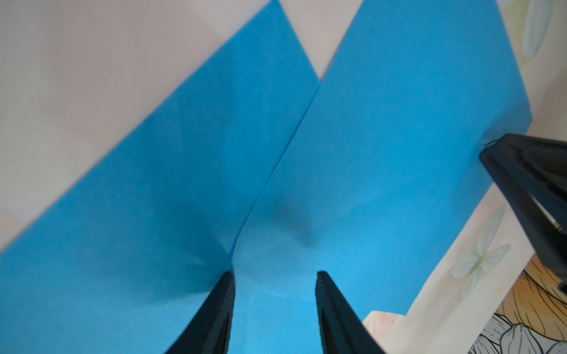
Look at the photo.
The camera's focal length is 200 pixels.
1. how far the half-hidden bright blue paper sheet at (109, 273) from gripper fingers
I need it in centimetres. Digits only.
6.8
